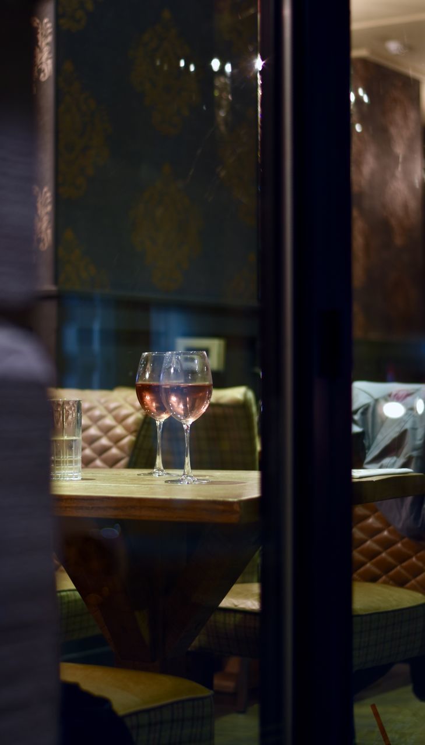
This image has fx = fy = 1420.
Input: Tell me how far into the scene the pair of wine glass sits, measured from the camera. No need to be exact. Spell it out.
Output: Seven feet
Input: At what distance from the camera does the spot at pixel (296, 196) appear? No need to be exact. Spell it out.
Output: Six feet
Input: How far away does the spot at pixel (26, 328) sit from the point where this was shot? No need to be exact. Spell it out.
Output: Five feet
